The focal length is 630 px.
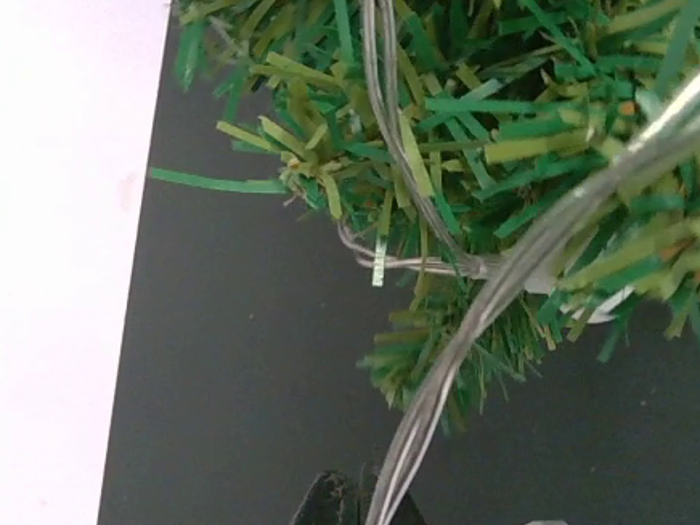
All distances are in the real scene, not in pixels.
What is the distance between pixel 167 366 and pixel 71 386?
9.9 centimetres

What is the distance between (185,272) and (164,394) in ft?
0.340

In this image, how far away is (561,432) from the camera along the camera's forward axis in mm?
301

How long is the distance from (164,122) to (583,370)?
0.452 meters

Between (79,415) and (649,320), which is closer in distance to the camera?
(649,320)

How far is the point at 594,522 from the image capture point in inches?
11.13

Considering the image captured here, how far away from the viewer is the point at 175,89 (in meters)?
0.594

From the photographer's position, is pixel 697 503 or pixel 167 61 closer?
pixel 697 503

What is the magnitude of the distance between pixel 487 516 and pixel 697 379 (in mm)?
124

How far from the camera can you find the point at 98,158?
57.7 cm

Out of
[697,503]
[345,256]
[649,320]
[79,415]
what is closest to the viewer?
[697,503]

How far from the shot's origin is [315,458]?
1.320ft

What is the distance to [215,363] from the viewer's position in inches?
19.13

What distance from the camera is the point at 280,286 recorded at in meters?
0.453

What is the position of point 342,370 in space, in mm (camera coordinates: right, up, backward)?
(-5, -69, -400)

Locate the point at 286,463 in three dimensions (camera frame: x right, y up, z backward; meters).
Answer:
(-0.043, -0.135, -0.419)

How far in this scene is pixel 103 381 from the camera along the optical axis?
577mm

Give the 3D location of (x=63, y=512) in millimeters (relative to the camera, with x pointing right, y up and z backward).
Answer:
(-253, -221, -548)

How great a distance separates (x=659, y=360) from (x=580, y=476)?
0.216 feet

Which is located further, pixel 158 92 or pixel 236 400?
pixel 158 92

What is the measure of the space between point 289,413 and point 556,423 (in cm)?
18.9

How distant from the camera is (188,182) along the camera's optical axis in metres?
0.542

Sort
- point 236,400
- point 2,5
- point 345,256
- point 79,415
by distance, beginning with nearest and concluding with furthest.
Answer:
point 345,256, point 236,400, point 2,5, point 79,415
